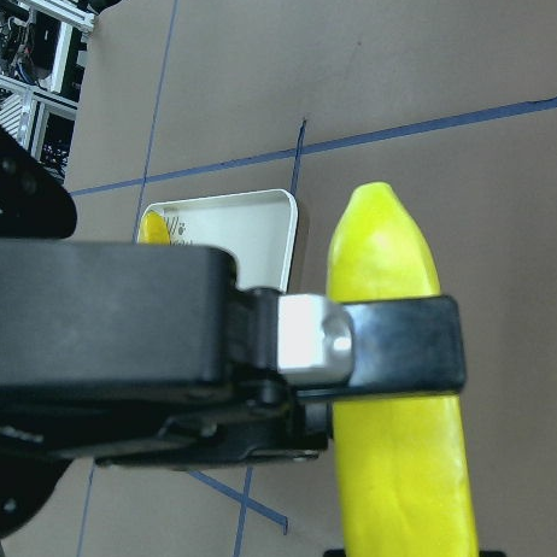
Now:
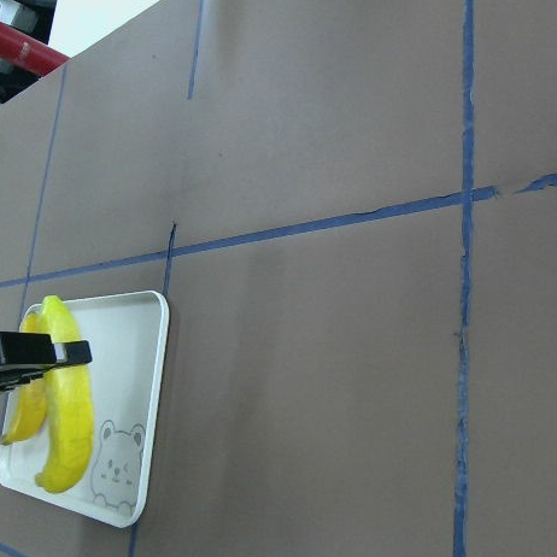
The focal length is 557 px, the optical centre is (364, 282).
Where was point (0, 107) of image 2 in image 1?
[114, 8]
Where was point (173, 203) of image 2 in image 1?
[302, 98]
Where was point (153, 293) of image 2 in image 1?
[282, 192]
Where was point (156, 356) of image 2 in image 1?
[283, 257]
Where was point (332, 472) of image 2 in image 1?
[485, 382]
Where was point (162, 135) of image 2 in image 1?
[291, 26]
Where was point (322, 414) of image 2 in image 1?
[475, 321]
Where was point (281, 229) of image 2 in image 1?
[432, 122]
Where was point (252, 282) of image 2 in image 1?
[395, 181]
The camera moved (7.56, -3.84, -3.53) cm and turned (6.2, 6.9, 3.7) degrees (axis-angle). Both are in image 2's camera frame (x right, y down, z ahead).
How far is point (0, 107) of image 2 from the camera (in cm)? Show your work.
Match in image 1: (114, 8)
Lens distortion: small
Corrected for the turn = (114, 8) rotated by (-6.2, -6.9, -3.7) degrees = (26, 83)
Parallax in x = 26 - 0 = 26 px
Pixels from centre = 26 - 364 = -338 px
Depth = (focal length * move right - pixels from centre * move ahead) / parallax = (557 * 7.56 - (-338) * (-3.53)) / 26 = (4210.92 - 1193.14) / 26 = 3017.78 / 26 = 116.1 cm
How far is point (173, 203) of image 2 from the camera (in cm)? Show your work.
Match in image 1: (302, 98)
Lens distortion: small
Corrected for the turn = (302, 98) rotated by (-6.2, -6.9, -3.7) degrees = (226, 166)
Parallax in x = 226 - 173 = 53 px
Pixels from centre = 226 - 364 = -138 px
Depth = (focal length * move right - pixels from centre * move ahead) / parallax = (557 * 7.56 - (-138) * (-3.53)) / 53 = (4210.92 - 487.14) / 53 = 3723.78 / 53 = 70.3 cm
